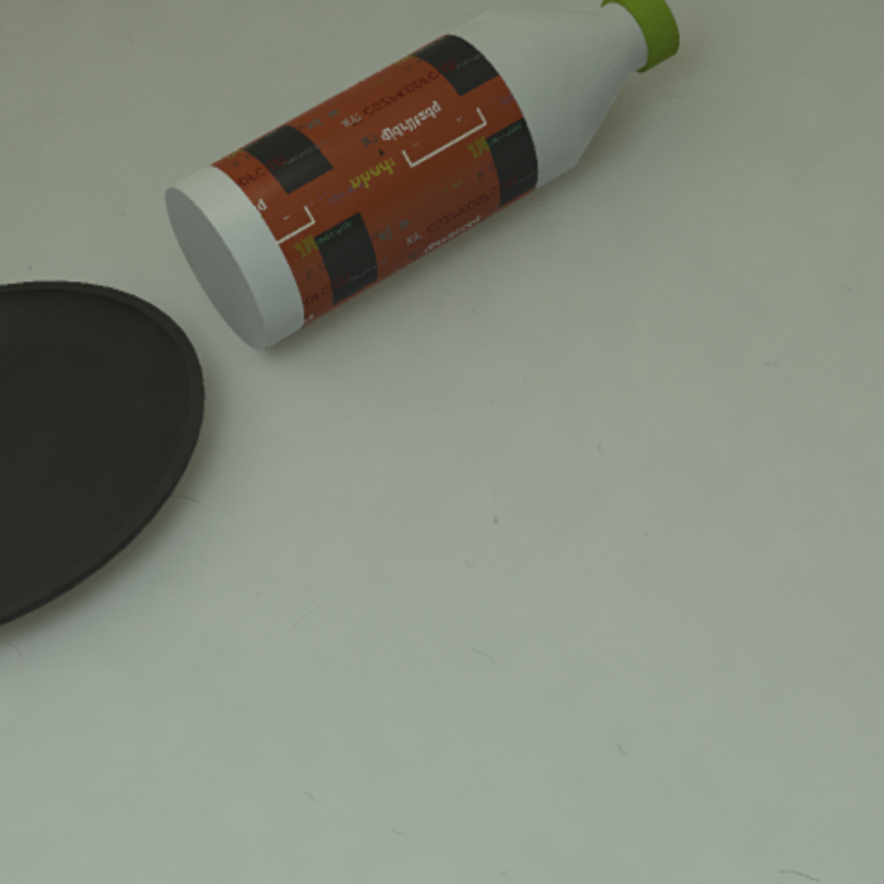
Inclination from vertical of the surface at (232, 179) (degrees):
84
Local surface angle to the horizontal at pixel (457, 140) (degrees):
59
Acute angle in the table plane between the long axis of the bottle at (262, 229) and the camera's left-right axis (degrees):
33
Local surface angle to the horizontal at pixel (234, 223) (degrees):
35
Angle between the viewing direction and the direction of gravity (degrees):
48
